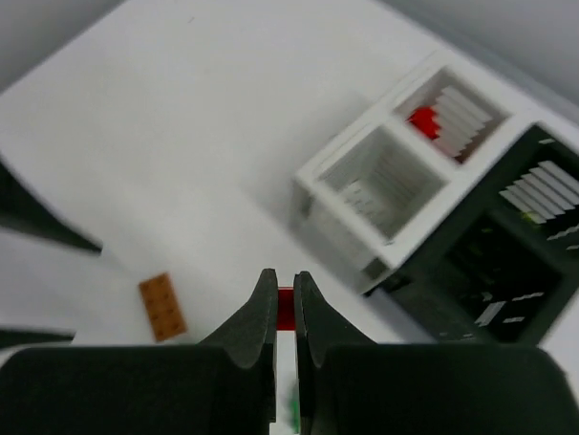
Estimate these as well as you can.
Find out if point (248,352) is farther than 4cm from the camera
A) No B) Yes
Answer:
B
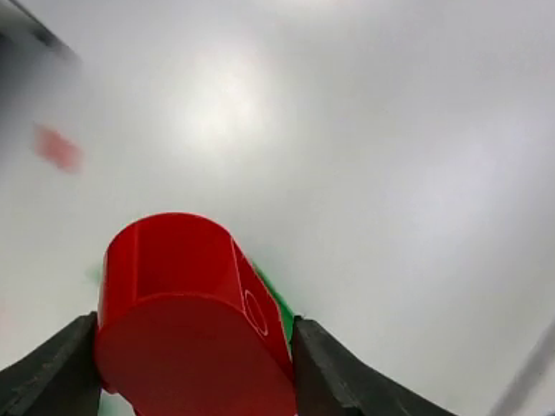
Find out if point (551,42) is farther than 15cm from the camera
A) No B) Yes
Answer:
B
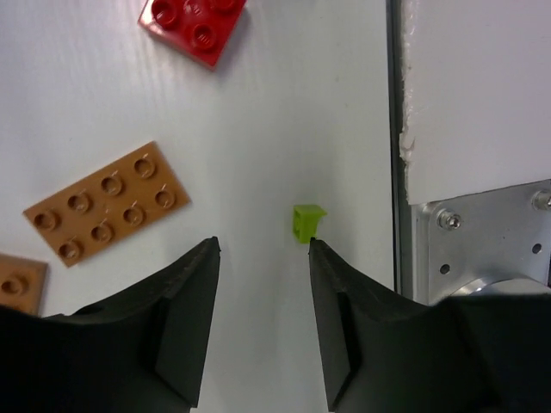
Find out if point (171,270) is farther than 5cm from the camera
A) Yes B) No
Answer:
A
